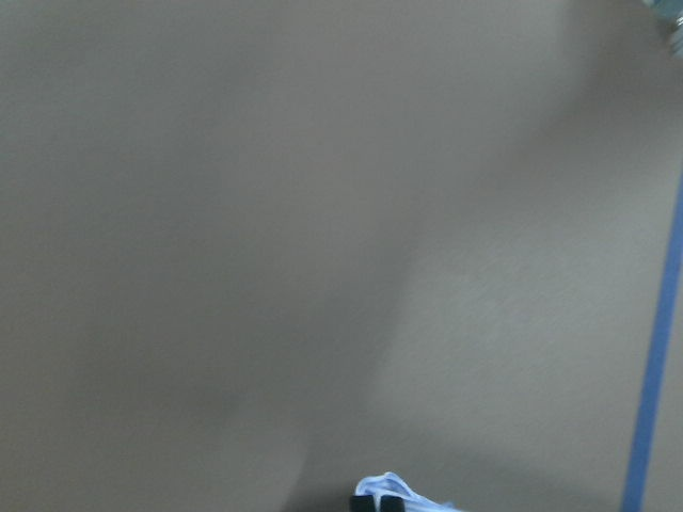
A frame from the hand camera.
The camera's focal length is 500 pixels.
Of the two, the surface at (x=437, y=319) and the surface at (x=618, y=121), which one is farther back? the surface at (x=618, y=121)
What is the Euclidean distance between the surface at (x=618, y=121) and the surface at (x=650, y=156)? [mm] 26 mm
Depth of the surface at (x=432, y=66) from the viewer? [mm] 264 mm
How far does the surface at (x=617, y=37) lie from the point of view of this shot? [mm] 296 mm
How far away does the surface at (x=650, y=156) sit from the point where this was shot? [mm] 274 mm
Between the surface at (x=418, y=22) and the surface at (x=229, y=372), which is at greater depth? the surface at (x=418, y=22)
